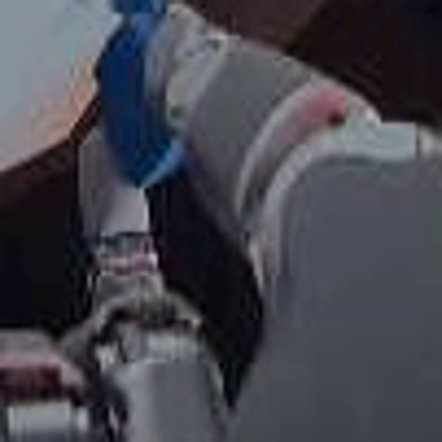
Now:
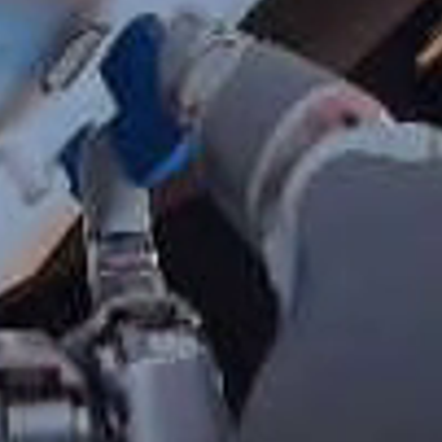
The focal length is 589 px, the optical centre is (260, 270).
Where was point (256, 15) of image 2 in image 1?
out of view
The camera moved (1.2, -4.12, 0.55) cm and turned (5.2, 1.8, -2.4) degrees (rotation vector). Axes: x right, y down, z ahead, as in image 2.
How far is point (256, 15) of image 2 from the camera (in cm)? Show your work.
In image 1: out of view, so can't triangulate
Depth ≈ 24.2 cm
